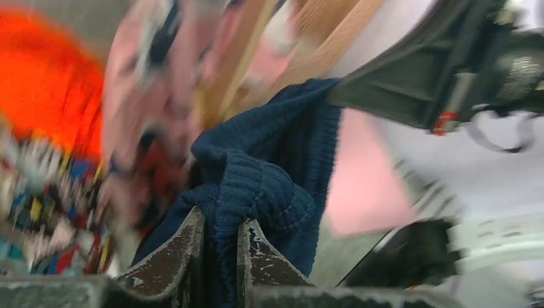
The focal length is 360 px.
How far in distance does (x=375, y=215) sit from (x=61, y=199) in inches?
21.21

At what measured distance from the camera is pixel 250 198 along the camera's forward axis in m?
0.13

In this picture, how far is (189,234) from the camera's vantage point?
0.11 m

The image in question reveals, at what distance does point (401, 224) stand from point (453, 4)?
526 millimetres

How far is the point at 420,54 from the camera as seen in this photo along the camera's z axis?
10.82 inches

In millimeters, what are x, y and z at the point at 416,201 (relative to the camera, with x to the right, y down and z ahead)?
(304, 101, 781)

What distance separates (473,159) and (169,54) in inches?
27.13

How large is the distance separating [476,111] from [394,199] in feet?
1.64

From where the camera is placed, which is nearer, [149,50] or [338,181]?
[149,50]

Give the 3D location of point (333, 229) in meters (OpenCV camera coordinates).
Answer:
(0.107, 0.132, 0.637)

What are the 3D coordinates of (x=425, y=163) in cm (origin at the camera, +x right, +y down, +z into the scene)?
(33.8, 2.1, 82.3)

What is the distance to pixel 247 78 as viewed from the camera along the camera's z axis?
0.63 meters

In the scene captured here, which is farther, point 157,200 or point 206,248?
point 157,200

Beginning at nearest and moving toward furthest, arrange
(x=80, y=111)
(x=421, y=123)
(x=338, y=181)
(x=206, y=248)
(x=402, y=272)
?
(x=206, y=248)
(x=421, y=123)
(x=80, y=111)
(x=402, y=272)
(x=338, y=181)

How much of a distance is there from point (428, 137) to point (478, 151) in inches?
3.83

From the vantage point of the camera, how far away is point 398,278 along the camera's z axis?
566mm

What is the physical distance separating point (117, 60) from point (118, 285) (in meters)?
0.26

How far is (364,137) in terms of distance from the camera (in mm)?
818

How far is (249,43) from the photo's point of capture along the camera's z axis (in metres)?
0.49

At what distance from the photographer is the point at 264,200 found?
0.14 m

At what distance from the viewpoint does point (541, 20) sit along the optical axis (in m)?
0.61

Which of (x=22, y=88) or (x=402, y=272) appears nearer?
(x=22, y=88)

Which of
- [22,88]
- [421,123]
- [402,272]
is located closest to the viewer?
[421,123]
